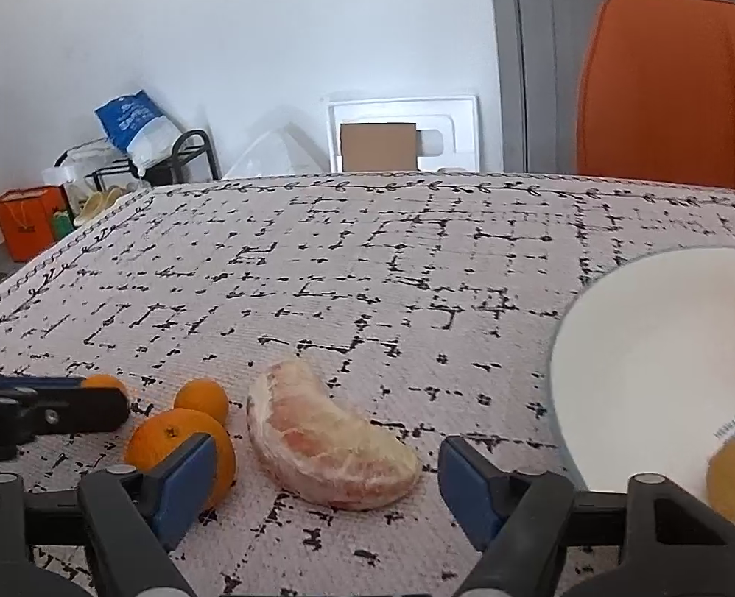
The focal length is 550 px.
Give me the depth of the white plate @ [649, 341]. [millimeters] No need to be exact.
213
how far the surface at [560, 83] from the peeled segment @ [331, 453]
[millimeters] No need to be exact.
1531
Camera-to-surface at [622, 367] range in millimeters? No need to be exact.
201
